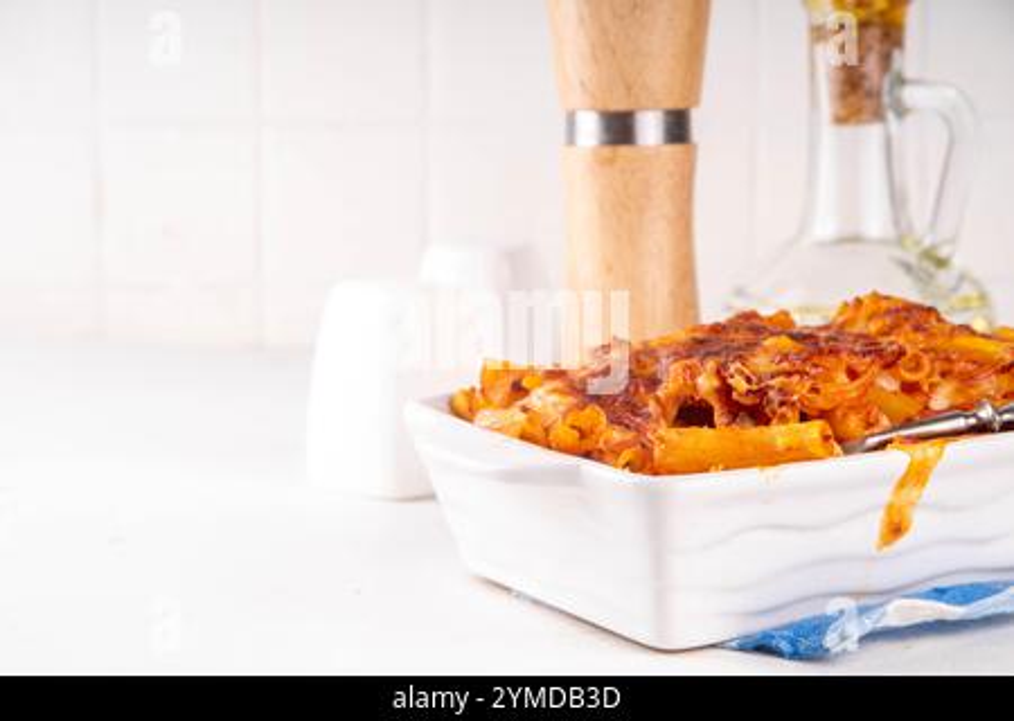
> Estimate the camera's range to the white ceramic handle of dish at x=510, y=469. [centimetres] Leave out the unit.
88.5
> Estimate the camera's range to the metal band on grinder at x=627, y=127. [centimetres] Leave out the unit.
111.6
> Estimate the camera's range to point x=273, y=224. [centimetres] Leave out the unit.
148.9
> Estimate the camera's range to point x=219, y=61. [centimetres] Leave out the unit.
147.0
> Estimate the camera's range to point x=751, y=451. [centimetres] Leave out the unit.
87.3
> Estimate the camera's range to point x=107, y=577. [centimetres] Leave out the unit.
95.0
